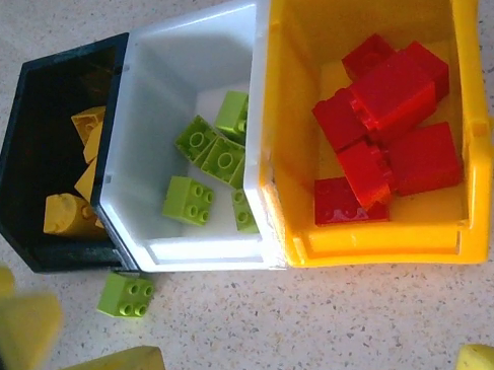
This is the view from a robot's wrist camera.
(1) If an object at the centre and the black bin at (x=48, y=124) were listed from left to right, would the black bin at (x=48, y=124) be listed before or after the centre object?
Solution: before
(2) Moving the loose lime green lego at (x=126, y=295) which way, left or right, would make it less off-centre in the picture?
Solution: right
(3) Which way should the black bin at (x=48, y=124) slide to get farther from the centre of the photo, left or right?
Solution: left
